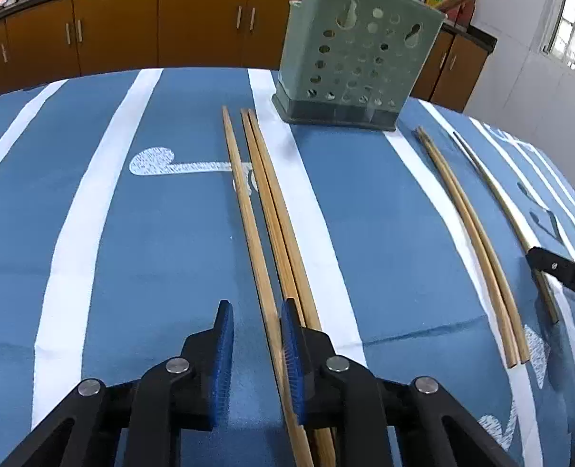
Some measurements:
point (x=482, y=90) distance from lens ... 1505 mm
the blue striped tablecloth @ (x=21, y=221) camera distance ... 132 mm
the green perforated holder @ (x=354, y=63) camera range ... 220 mm
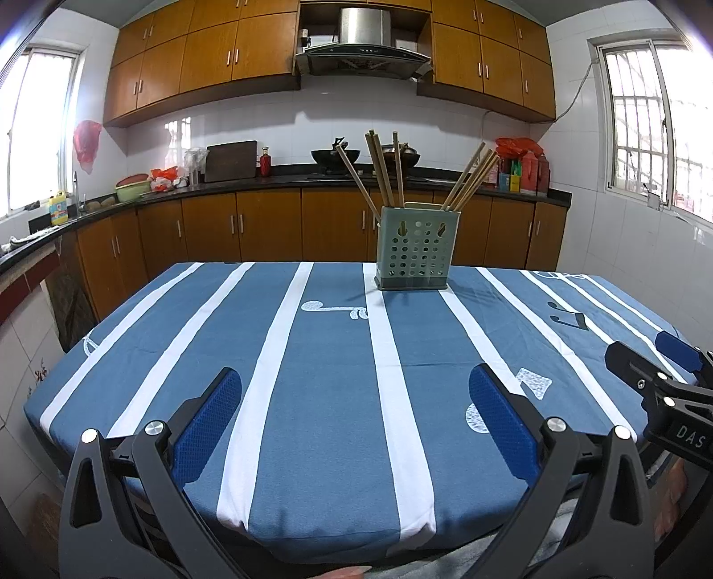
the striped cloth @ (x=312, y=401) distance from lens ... 244 mm
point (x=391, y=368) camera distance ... 294 mm
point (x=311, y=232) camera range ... 1560 mm
